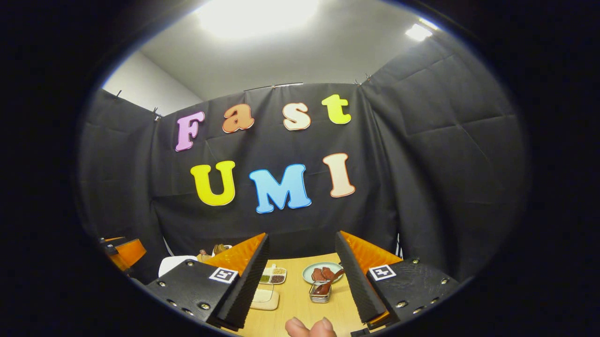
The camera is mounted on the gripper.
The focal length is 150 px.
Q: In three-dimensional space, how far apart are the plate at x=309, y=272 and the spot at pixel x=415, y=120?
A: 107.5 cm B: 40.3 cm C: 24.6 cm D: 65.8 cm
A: A: 107.5 cm
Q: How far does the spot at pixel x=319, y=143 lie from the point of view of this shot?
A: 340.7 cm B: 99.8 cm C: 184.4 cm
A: B: 99.8 cm
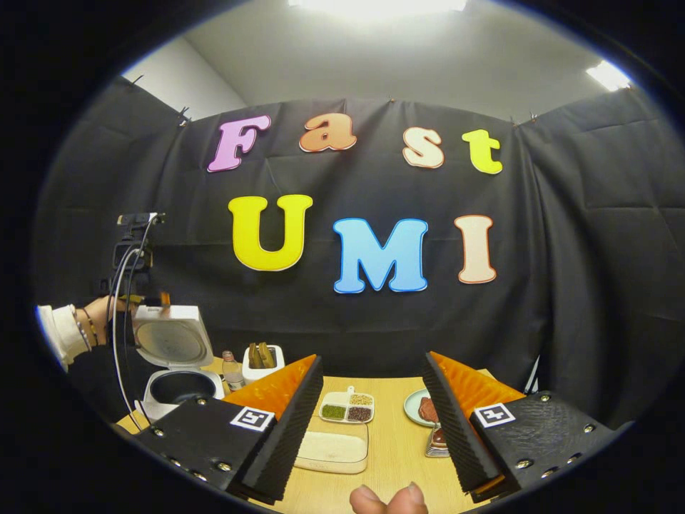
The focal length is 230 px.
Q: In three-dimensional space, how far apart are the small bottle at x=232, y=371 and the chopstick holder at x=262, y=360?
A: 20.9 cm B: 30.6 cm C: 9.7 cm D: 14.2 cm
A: C: 9.7 cm
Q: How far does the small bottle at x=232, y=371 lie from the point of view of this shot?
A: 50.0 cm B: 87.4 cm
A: A: 50.0 cm
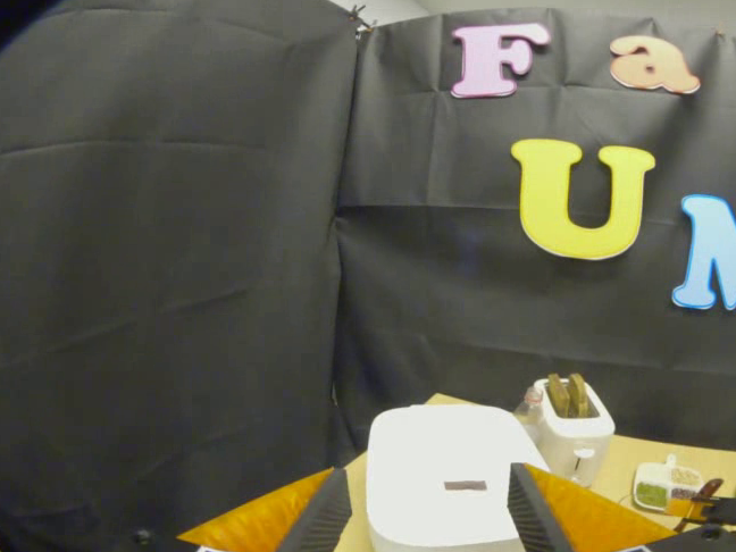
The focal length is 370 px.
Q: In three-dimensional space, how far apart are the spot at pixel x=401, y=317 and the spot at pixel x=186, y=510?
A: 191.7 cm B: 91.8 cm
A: B: 91.8 cm
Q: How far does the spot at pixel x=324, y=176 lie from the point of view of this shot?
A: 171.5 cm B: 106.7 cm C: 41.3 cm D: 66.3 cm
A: B: 106.7 cm
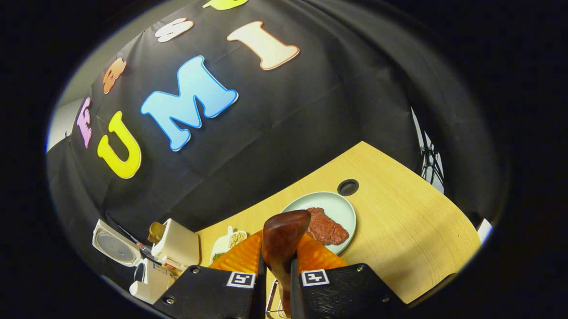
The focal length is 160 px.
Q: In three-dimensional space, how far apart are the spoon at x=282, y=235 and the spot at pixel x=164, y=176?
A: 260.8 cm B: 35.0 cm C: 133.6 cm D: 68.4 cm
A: D: 68.4 cm
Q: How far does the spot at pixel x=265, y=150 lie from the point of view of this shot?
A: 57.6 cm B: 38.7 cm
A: A: 57.6 cm
